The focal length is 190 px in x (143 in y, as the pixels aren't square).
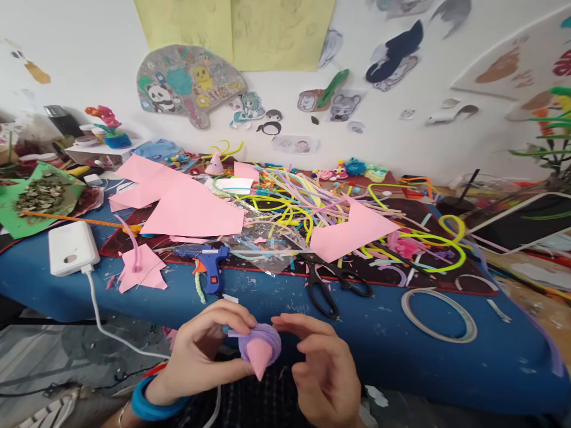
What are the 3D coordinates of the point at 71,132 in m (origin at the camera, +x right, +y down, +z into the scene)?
(-0.757, -0.393, 0.527)

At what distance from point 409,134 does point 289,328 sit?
0.68 m

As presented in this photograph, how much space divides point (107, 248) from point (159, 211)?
14.4cm

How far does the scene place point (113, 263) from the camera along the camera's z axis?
11.29 inches

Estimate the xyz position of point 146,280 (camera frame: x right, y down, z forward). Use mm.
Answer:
(-240, 153, 277)

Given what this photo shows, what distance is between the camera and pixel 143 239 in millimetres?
339

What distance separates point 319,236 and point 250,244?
14.2cm

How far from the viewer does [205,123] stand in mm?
550

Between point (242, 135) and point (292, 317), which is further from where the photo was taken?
point (242, 135)

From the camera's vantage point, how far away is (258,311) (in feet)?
0.93

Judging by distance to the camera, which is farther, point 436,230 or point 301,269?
point 436,230

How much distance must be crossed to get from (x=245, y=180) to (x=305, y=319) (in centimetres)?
43.7

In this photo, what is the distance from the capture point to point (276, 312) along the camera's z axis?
28.4cm

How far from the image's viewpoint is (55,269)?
24.2cm

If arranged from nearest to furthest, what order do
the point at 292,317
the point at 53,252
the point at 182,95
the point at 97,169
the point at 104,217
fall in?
the point at 292,317
the point at 53,252
the point at 104,217
the point at 182,95
the point at 97,169

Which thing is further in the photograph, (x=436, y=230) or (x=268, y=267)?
(x=436, y=230)

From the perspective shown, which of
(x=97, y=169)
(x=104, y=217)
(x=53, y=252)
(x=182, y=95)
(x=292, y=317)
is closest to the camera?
(x=292, y=317)

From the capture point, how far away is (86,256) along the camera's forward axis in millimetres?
267

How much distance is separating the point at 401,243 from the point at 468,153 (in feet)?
1.55

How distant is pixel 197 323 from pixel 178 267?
0.18 meters

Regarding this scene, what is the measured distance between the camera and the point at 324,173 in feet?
2.07

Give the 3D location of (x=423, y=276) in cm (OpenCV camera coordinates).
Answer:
(23.2, 14.6, 38.9)

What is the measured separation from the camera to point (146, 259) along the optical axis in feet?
0.97
